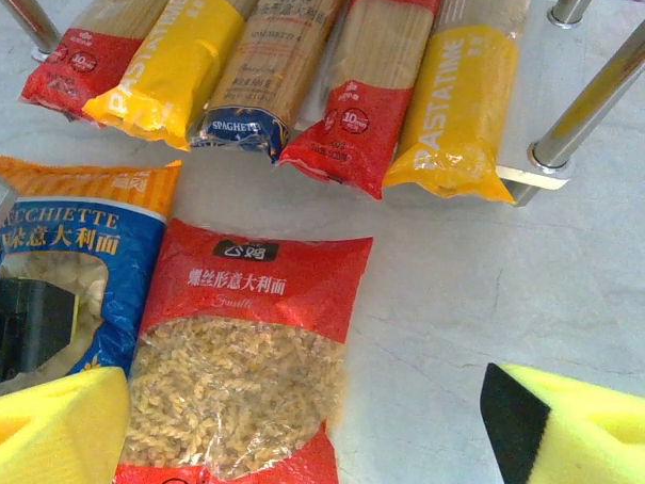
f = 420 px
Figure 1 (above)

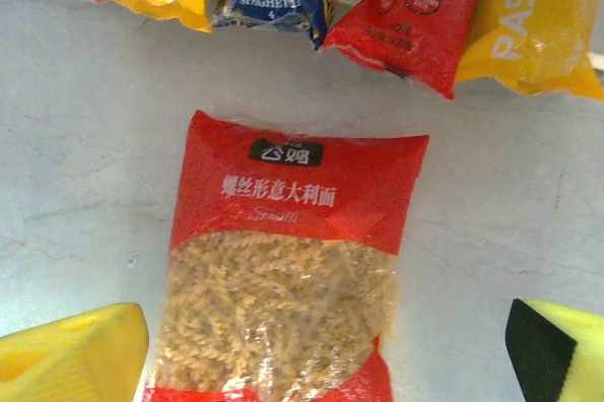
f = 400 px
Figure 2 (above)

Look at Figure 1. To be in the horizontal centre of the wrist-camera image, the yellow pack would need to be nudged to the right.
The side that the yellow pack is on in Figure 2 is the right.
